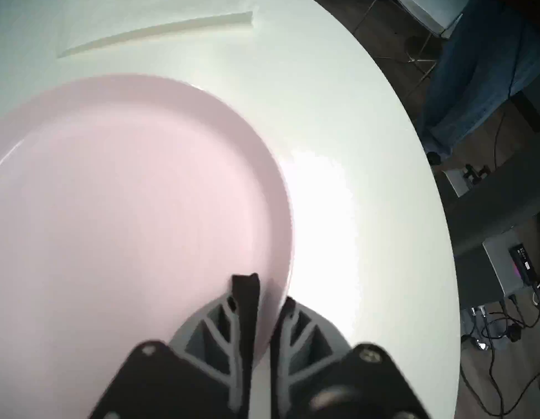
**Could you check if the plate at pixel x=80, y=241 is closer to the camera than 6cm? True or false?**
False.

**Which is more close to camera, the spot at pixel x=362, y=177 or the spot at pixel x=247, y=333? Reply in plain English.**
That would be the spot at pixel x=247, y=333.

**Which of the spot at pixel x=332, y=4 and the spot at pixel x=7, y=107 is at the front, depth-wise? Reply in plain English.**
The spot at pixel x=7, y=107 is closer.

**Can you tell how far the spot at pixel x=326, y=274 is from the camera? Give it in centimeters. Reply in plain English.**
12.7cm, roughly.

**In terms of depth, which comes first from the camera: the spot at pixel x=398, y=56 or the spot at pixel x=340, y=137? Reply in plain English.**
That would be the spot at pixel x=340, y=137.

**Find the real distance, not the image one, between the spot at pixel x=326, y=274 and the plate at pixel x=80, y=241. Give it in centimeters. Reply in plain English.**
approx 12.1cm

